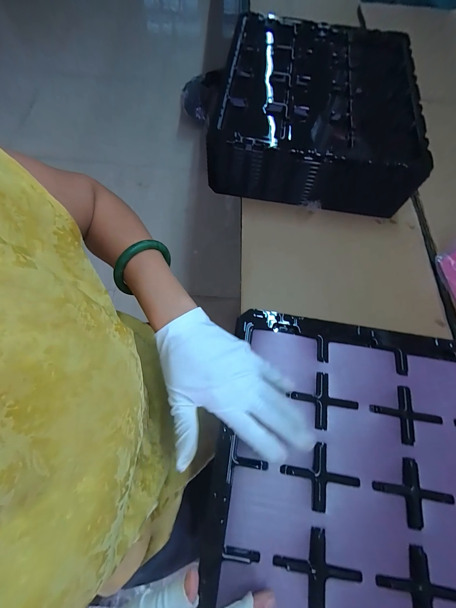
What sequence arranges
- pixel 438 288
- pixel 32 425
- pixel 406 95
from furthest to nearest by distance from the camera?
pixel 406 95 > pixel 438 288 > pixel 32 425

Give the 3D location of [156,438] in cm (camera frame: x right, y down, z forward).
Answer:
(-9.5, 17.9, 34.4)

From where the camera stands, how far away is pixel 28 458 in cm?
16.6

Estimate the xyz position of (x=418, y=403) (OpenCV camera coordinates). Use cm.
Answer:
(24.2, 12.6, 32.8)

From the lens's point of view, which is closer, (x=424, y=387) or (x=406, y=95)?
(x=424, y=387)

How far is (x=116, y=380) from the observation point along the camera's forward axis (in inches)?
8.61

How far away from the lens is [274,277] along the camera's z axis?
449 millimetres

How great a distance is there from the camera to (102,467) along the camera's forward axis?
20.0 centimetres

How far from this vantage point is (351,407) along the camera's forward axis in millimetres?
325

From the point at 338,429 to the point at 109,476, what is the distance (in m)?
0.256

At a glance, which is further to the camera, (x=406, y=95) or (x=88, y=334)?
(x=406, y=95)

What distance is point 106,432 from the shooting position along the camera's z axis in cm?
20.6

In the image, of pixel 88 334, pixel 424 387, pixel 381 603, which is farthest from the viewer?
pixel 424 387

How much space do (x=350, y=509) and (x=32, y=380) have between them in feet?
1.113

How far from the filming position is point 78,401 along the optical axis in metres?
0.192

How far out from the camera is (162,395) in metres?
0.391

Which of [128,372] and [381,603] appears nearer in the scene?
[128,372]

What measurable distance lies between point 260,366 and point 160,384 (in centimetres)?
18.1

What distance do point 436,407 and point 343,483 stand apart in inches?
6.07

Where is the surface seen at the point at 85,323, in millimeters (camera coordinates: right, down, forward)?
(-111, 15, 200)

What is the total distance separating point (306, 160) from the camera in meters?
0.398

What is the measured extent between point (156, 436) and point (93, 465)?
0.160 m

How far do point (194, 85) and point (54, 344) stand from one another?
2.054 metres
